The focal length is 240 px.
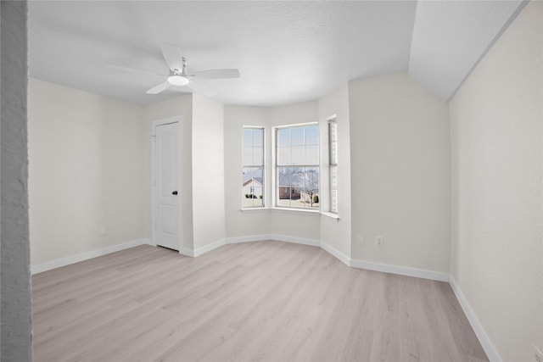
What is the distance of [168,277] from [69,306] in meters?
0.93

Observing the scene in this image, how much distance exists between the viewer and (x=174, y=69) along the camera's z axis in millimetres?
2379

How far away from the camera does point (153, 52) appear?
2.43 metres

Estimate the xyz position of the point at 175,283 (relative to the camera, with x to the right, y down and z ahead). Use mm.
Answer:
(-1115, 1189, 2783)

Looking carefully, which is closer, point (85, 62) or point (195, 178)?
point (85, 62)

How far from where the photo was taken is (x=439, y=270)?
9.10 ft

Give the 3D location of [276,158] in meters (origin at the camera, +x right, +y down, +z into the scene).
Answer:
(0.09, -0.43, 4.53)

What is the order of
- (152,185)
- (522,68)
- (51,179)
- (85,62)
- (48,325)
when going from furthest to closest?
(152,185), (51,179), (85,62), (48,325), (522,68)

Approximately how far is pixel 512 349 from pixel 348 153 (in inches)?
90.8

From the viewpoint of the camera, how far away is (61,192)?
3342 mm

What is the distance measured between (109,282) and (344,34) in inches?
144

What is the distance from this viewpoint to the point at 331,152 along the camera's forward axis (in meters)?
3.94

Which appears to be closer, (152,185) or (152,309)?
(152,309)

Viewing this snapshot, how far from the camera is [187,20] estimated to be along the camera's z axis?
1.97 meters

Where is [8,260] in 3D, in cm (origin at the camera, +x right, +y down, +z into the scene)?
(-33, 10, 30)

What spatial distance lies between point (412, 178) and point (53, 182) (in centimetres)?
466

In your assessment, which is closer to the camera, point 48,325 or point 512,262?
point 512,262

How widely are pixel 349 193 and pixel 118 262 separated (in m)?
3.42

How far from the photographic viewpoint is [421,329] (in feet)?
6.44

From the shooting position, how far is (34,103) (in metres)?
3.06

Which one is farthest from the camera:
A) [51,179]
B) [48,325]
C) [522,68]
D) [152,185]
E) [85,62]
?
[152,185]

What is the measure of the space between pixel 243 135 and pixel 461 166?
325cm

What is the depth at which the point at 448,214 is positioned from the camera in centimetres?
271
